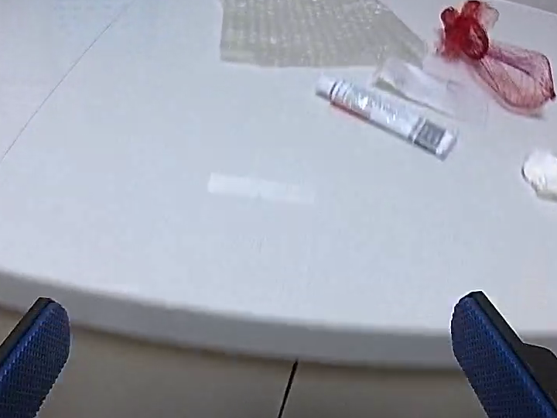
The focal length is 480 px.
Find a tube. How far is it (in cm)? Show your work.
Pixel: (386, 116)
Endpoints: (319, 79), (452, 146)
Size in the image = √((452 − 319)² + (146 − 79)²) = 149 px
Actual size ≈ 11.0 cm
Distance = focal length × actual size / size in the image = 480 × 11.0 / 149 = 35.4 cm
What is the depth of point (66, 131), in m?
0.311
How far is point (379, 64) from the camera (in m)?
0.405
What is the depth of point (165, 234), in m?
0.248
